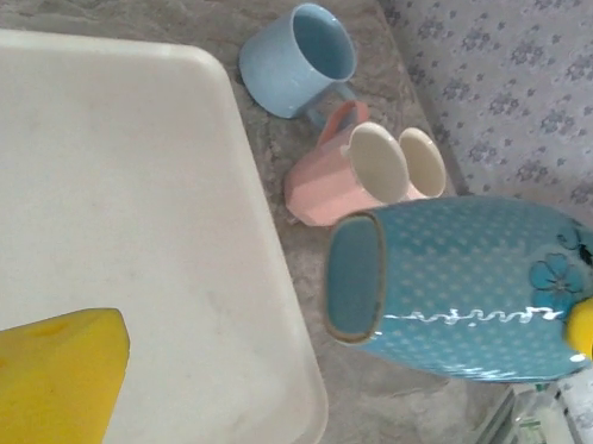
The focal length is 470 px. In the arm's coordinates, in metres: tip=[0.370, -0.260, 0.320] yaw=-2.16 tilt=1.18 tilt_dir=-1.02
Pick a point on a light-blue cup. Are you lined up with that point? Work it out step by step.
Light-blue cup: at (298, 61)
Spot straight below the gripper: (6, 408)
Gap right in the picture ~ 0.126 m
Gap up in the picture ~ 0.302 m
Picture right, in the arm's axes = (cos(yaw), sin(yaw)) = (cos(-2.16), sin(-2.16)) = (-0.556, -0.831)
Picture up, in the arm's axes = (-sin(yaw), cos(yaw)) = (0.831, -0.556)
Move = gap right * picture right + gap up * picture up = 0.126 * (-0.556, -0.831) + 0.302 * (0.831, -0.556) = (0.181, -0.273) m
Goal = tip + move = (0.370, -0.260) + (0.181, -0.273) = (0.551, -0.533) m
Distance to move = sqrt(0.181**2 + (-0.273)**2) = 0.328 m
Lined up (within 0.02 m)? 0.328 >= 0.02, so no
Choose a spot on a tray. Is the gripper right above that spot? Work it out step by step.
Tray: at (116, 195)
Spot straight below the gripper: (6, 408)
Gap right in the picture ~ 0.024 m
Gap up in the picture ~ 0.148 m
Picture right, in the arm's axes = (cos(yaw), sin(yaw)) = (cos(-2.16), sin(-2.16)) = (-0.556, -0.831)
Picture up, in the arm's axes = (-sin(yaw), cos(yaw)) = (0.831, -0.556)
Move = gap right * picture right + gap up * picture up = 0.024 * (-0.556, -0.831) + 0.148 * (0.831, -0.556) = (0.110, -0.102) m
Goal = tip + move = (0.370, -0.260) + (0.110, -0.102) = (0.480, -0.362) m
Distance to move = sqrt(0.110**2 + (-0.102)**2) = 0.150 m
Lined up (within 0.02 m)? 0.150 >= 0.02, so no
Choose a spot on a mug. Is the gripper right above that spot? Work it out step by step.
Mug: at (460, 287)
Spot straight below the gripper: (6, 408)
Gap right in the picture ~ 0.073 m
Gap up in the picture ~ 0.029 m
Picture right, in the arm's axes = (cos(yaw), sin(yaw)) = (cos(-2.16), sin(-2.16)) = (-0.556, -0.831)
Picture up, in the arm's axes = (-sin(yaw), cos(yaw)) = (0.831, -0.556)
Move = gap right * picture right + gap up * picture up = 0.073 * (-0.556, -0.831) + 0.029 * (0.831, -0.556) = (-0.016, -0.077) m
Goal = tip + move = (0.370, -0.260) + (-0.016, -0.077) = (0.354, -0.337) m
Distance to move = sqrt((-0.016)**2 + (-0.077)**2) = 0.079 m
Lined up (within 0.02 m)? 0.079 >= 0.02, so no
